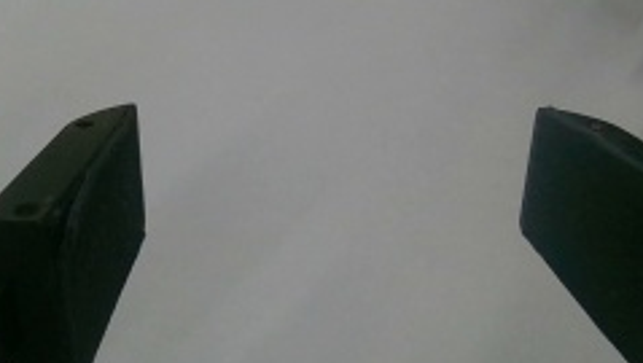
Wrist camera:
**What is the distance between the camera and pixel (68, 278) (cm)? Round it.**
7 cm

**Which lies at the greater depth: pixel (334, 340) or pixel (230, 65)?**
pixel (230, 65)

**i need the depth for pixel (275, 4)
Report lengths in cm. Round it.**
28 cm

**How much more depth does pixel (208, 49) have than pixel (20, 114) (cm)? Round it.**
4 cm

**Pixel (82, 22) — depth (cm)? Round it.**
25 cm

**How far is pixel (230, 65) from pixel (82, 22) (cm)? Round it.**
7 cm

